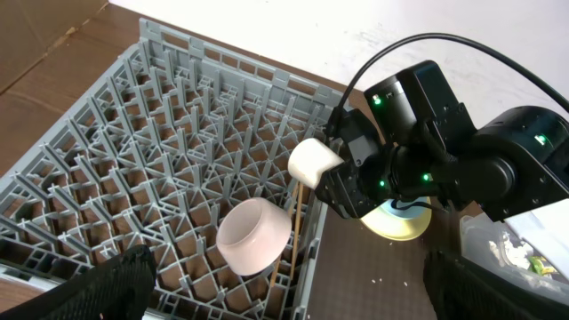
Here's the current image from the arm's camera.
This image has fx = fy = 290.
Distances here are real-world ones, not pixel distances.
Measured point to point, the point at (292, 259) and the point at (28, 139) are 52.9 centimeters apart.
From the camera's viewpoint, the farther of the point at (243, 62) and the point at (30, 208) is the point at (243, 62).
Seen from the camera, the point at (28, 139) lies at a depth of 52.6 centimeters.
